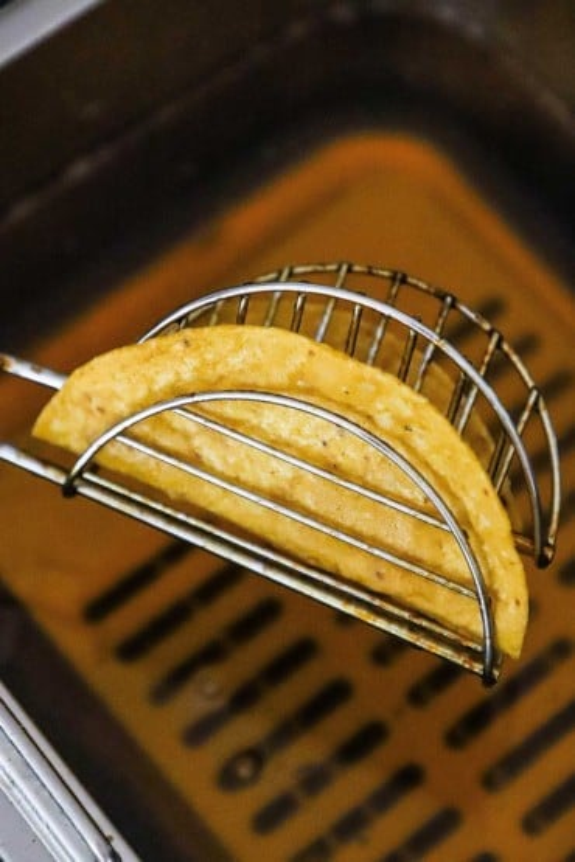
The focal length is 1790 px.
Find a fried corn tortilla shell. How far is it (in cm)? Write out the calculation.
Location: (305, 441)
Edge pixels: (90, 362), (524, 576)
Span in the image = √((524 − 90)² + (576 − 362)²) = 484 px
Actual span ≈ 12.7 cm
Distance = focal length × actual span ÷ span in the image = 1790 × 12.7 ÷ 484 = 47.0 cm
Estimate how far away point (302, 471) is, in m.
0.479
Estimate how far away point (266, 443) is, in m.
0.475
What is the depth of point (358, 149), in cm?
61.5
